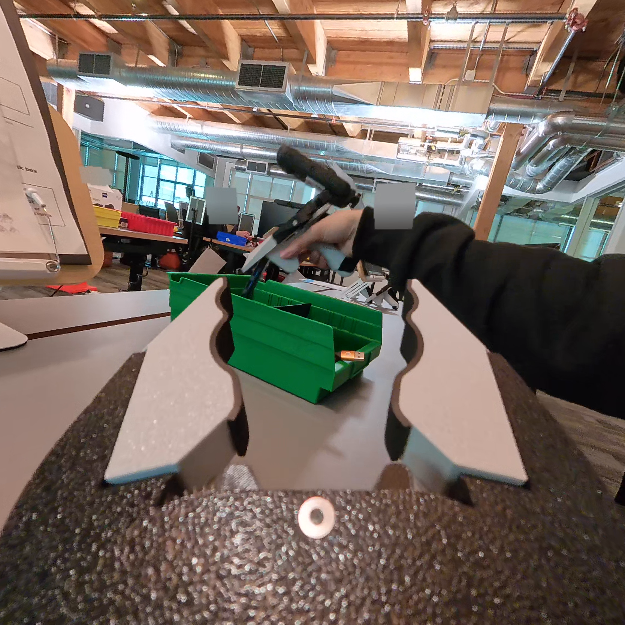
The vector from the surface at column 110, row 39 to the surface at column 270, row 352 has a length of 6.88m.
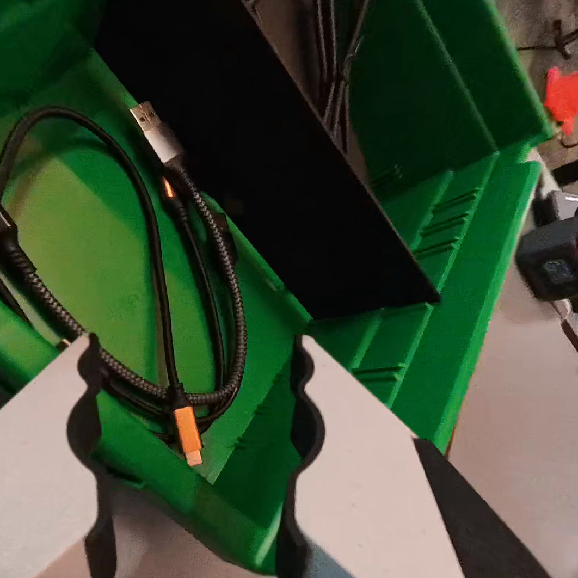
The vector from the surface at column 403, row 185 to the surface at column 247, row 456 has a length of 0.23m.
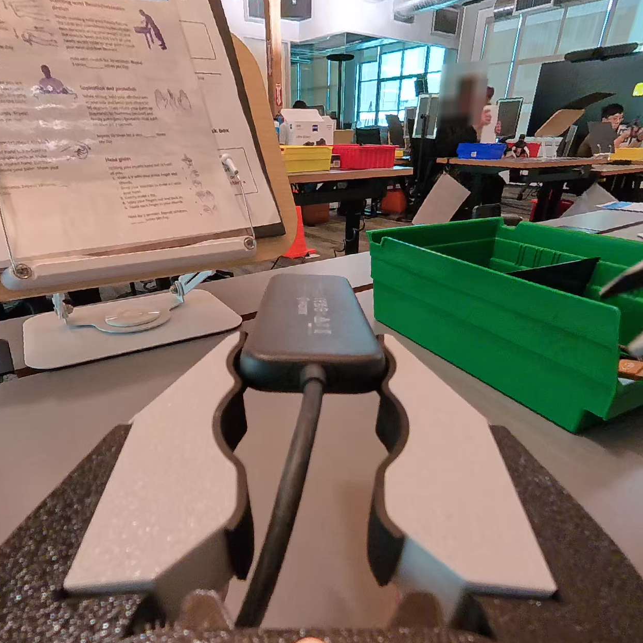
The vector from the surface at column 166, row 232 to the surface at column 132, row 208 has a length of 0.03m.
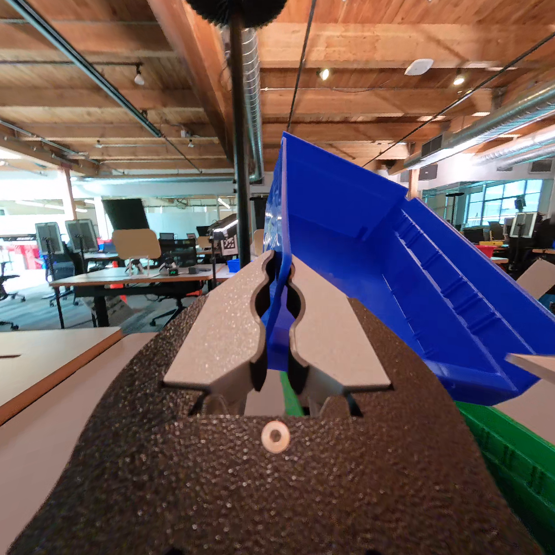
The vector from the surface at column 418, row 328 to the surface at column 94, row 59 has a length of 4.96m.
